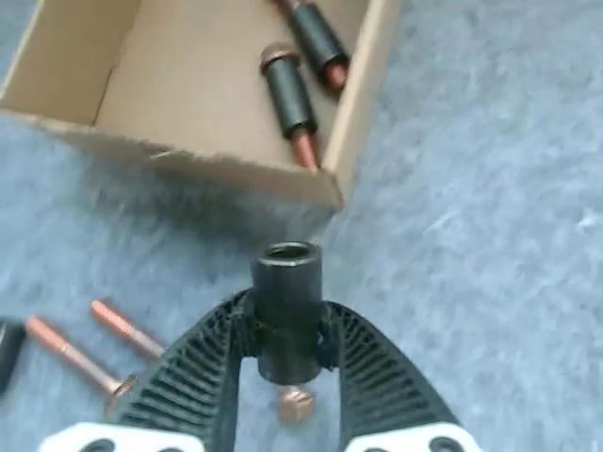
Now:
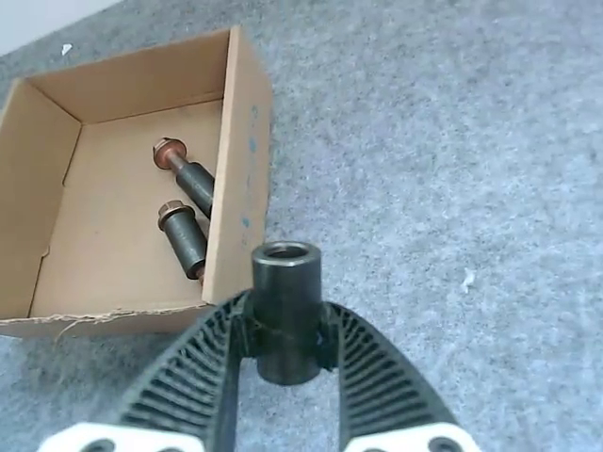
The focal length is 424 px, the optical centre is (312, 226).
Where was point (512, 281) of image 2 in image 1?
out of view
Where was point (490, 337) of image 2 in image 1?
[588, 284]
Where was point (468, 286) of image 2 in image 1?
[584, 228]
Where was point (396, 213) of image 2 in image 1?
[528, 128]
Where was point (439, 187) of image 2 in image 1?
[584, 115]
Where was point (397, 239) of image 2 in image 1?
[520, 157]
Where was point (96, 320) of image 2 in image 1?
[197, 159]
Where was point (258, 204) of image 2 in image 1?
[378, 75]
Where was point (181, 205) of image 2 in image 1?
[288, 51]
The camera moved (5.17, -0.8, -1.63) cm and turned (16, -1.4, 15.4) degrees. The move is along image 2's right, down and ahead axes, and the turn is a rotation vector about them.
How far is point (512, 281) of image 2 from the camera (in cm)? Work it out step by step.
In image 1: out of view, so can't triangulate
Depth ~ 18.7 cm
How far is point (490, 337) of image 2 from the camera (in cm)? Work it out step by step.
In image 1: (588, 284)
Lens distortion: small
Corrected for the turn = (588, 284) rotated by (-16, 1.4, -15.4) degrees = (641, 327)
Shift in x = 641 - 490 = 151 px
Pixels from centre = 641 - 312 = 329 px
Depth = (focal length * move right - pixels from centre * move ahead) / shift = (424 * 5.17 - 329 * (-1.63)) / 151 = (2192.08 - (-536.27)) / 151 = 2728.35 / 151 = 18.1 cm
